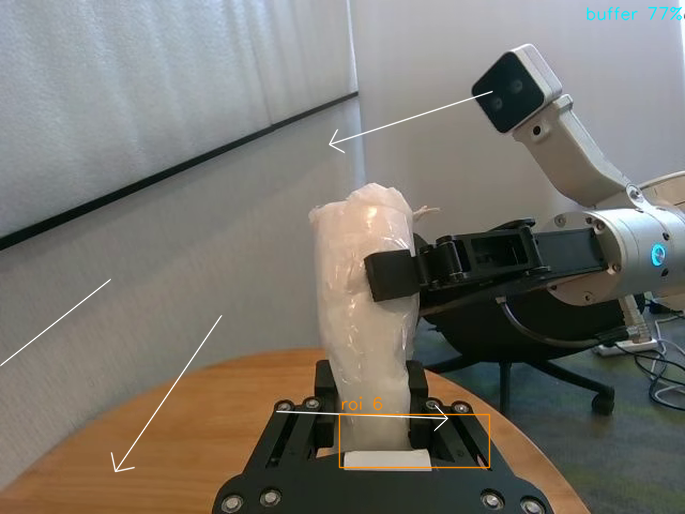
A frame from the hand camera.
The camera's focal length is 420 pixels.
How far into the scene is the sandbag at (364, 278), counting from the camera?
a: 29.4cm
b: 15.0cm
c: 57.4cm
b
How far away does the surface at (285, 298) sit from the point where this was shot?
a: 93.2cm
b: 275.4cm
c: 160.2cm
a
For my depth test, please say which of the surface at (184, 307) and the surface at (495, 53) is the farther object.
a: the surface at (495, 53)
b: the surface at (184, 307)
a
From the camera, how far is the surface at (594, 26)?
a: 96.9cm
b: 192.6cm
a
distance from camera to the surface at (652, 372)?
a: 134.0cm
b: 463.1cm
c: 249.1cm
a
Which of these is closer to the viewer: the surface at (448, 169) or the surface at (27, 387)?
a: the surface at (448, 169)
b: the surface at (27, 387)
b
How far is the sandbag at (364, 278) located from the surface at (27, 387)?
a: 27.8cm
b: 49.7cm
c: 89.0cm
b
